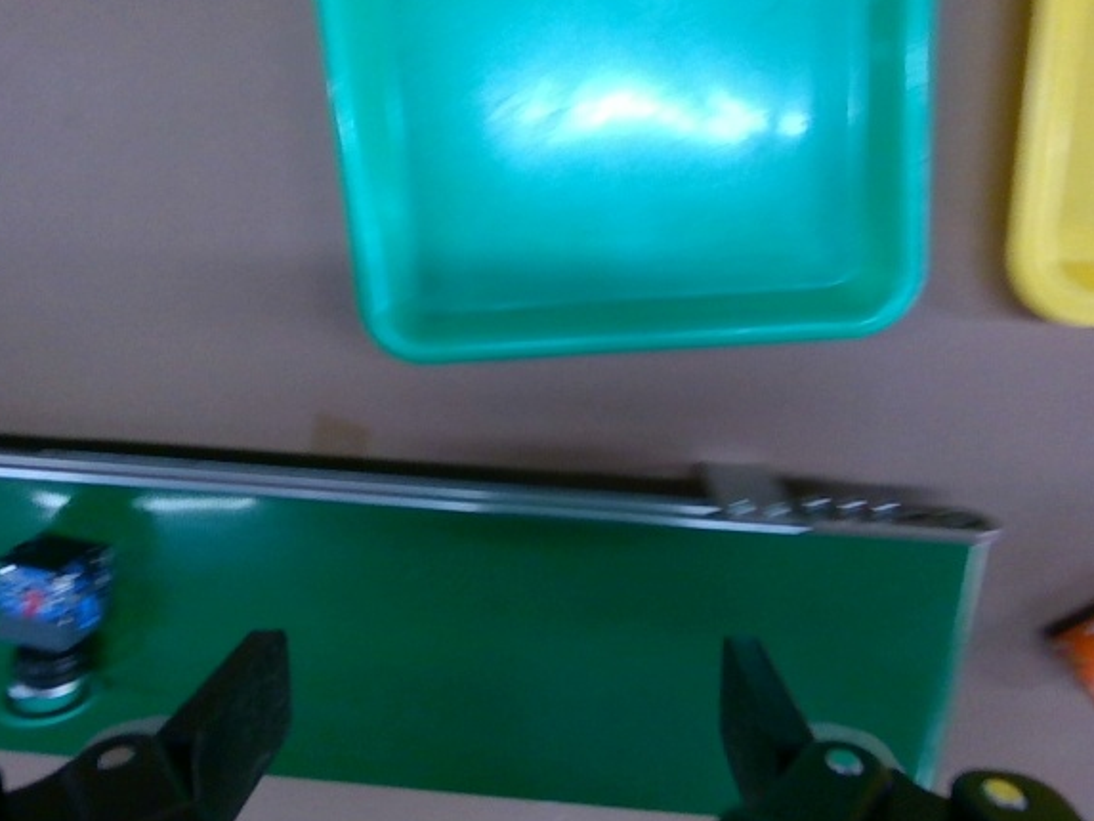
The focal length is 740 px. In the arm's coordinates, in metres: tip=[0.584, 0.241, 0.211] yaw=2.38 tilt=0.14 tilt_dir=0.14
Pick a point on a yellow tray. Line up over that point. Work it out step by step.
Yellow tray: at (1087, 241)
Spot straight below the gripper: (570, 410)
Gap right in the picture ≈ 0.236 m
Gap up in the picture ≈ 0.081 m
Picture right, in the arm's axes = (cos(yaw), sin(yaw)) = (cos(2.38), sin(2.38)) = (-0.724, 0.690)
Picture up, in the arm's axes = (-sin(yaw), cos(yaw)) = (-0.690, -0.724)
Move = gap right * picture right + gap up * picture up = 0.236 * (-0.724, 0.690) + 0.081 * (-0.690, -0.724) = (-0.227, 0.104) m
Target = tip + move = (0.584, 0.241) + (-0.227, 0.104) = (0.357, 0.345) m
Length of the move = sqrt((-0.227)^2 + 0.104^2) = 0.250 m
Lined up to begin with (within 0.02 m)? 0.250 >= 0.02, so no
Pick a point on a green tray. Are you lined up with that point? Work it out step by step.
Green tray: at (625, 136)
Spot straight below the gripper: (570, 410)
Gap right in the picture ≈ 0.027 m
Gap up in the picture ≈ 0.131 m
Picture right, in the arm's axes = (cos(yaw), sin(yaw)) = (cos(2.38), sin(2.38)) = (-0.724, 0.690)
Picture up, in the arm's axes = (-sin(yaw), cos(yaw)) = (-0.690, -0.724)
Move = gap right * picture right + gap up * picture up = 0.027 * (-0.724, 0.690) + 0.131 * (-0.690, -0.724) = (-0.110, -0.076) m
Target = tip + move = (0.584, 0.241) + (-0.110, -0.076) = (0.474, 0.165) m
Length of the move = sqrt((-0.110)^2 + (-0.076)^2) = 0.134 m
Lined up (within 0.02 m)? 0.134 >= 0.02, so no
